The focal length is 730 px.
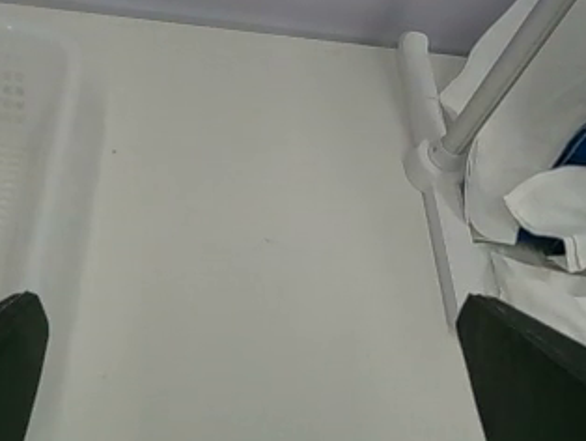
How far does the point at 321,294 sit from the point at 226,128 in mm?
195

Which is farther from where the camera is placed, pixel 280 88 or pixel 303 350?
pixel 280 88

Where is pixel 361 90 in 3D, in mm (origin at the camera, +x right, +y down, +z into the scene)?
(72, -138, 778)

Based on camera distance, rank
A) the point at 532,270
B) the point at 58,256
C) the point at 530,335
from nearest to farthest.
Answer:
the point at 530,335 < the point at 58,256 < the point at 532,270

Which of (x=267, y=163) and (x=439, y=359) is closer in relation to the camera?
(x=439, y=359)

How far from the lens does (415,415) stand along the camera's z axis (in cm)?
56.9

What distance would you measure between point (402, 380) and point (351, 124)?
0.278m

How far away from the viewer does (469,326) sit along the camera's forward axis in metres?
0.154

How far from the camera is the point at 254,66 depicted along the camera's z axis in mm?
762

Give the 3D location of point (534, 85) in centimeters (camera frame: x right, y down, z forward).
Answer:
(24.7, -13.9, 75.4)

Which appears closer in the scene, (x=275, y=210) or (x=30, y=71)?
(x=30, y=71)

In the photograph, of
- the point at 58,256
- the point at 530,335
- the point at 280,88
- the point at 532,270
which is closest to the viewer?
the point at 530,335

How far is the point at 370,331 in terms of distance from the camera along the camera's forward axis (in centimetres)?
60.5

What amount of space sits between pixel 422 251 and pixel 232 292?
7.29 inches

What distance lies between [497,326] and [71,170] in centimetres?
54.9

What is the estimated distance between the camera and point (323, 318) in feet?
1.973

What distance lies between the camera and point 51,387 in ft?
1.685

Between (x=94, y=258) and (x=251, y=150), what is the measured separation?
19.0cm

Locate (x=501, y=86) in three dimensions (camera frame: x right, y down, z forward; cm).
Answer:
(17.6, -11.3, 62.2)

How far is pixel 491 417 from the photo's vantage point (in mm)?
137

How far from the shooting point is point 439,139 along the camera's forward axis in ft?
2.380

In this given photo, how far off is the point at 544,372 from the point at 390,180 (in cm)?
60.5

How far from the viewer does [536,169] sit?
0.745m
